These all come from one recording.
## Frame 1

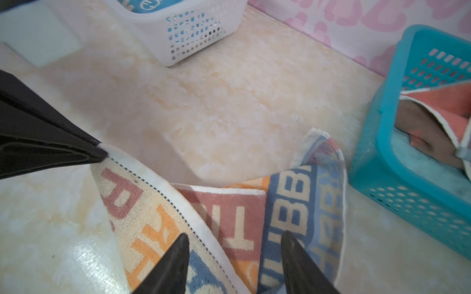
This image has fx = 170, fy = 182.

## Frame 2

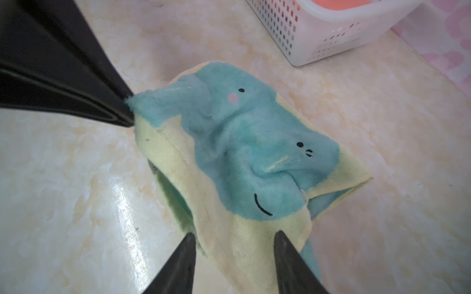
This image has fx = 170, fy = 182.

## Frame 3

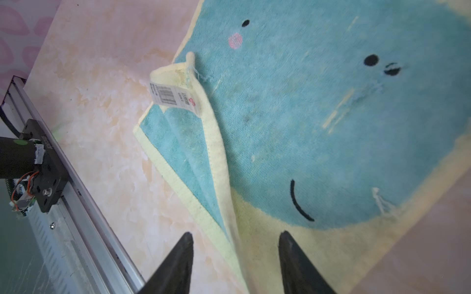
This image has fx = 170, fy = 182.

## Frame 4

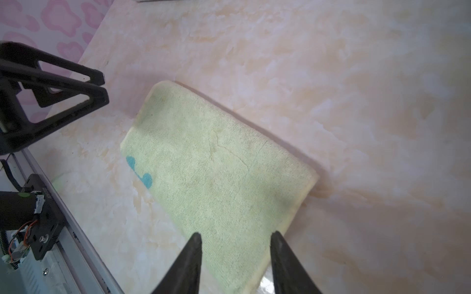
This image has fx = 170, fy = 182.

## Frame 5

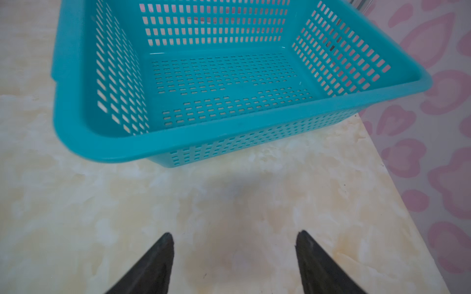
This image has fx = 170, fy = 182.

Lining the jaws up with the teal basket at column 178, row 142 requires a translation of 3 centimetres to the left and 5 centimetres up.
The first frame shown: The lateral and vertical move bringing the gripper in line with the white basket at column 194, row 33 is 7 centimetres to the left and 12 centimetres up.
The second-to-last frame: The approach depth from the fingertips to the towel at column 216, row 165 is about 10 centimetres.
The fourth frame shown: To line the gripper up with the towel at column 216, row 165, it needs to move 2 centimetres to the left.
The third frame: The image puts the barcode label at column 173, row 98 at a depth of 15 centimetres.
